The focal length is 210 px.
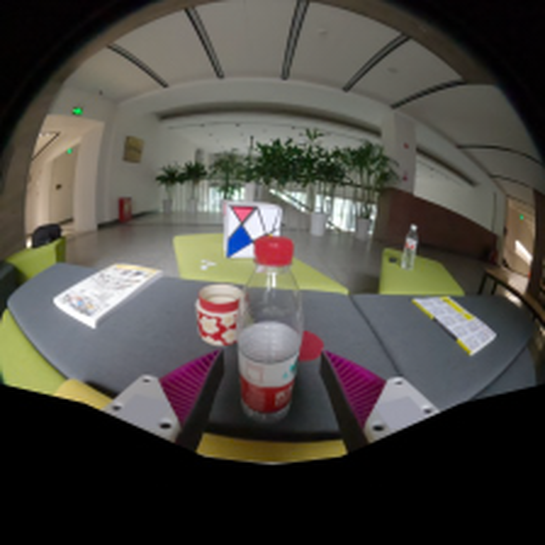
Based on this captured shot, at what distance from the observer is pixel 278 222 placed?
0.833m

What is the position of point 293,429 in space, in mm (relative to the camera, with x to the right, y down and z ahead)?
(26, 202, 216)

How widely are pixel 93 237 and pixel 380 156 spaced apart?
5.456 metres

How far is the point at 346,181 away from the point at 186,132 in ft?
17.848

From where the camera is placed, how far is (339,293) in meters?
0.637

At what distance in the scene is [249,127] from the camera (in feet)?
18.038

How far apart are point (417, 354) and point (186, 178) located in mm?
6022

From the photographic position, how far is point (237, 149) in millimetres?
6326

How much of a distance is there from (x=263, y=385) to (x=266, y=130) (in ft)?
23.318

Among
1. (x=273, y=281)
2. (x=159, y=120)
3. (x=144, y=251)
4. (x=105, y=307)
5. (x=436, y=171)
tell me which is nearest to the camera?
(x=273, y=281)

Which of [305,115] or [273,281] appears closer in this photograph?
[273,281]

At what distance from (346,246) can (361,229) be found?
1015mm

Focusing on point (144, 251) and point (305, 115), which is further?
point (305, 115)

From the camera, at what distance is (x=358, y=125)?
4313mm

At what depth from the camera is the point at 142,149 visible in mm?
4029

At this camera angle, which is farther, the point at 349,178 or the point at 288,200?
the point at 288,200

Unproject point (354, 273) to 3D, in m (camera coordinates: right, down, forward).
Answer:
(0.813, 0.019, 2.032)

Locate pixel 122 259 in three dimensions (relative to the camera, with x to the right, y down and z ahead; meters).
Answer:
(-1.617, -0.137, 1.874)

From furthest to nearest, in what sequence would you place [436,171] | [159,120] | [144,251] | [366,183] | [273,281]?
[436,171] > [159,120] > [366,183] > [144,251] > [273,281]

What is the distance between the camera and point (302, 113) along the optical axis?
13.973 feet

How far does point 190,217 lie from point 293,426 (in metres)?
5.117

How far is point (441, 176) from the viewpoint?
5.518m

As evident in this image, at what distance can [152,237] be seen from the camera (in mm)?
2798
